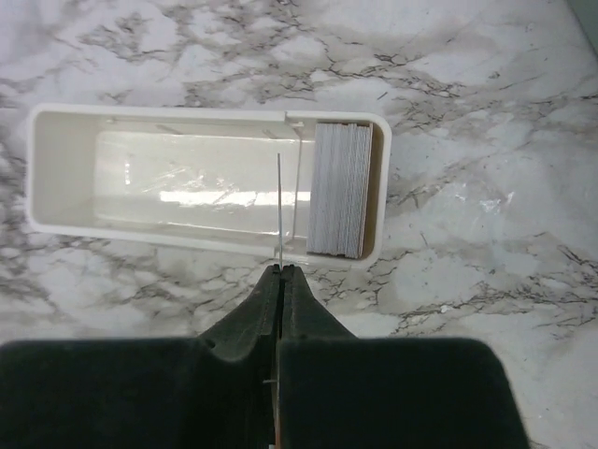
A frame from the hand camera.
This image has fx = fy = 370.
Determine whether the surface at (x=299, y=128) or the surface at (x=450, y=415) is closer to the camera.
surface at (x=450, y=415)
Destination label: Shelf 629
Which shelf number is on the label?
629
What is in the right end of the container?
a row of thin grey pieces
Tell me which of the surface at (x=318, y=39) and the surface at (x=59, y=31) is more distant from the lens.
surface at (x=59, y=31)
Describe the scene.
A long white plastic tray lies on a marble-look surface, with a row of thin grey pieces packed into its right end and the rest of it looking empty. A dark gripper with a thin needle-like tip reaches in from the bottom of the view.
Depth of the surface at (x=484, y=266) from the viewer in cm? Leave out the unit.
27.8
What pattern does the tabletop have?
grey marble veining on white
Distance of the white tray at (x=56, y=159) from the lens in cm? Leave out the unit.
29.6
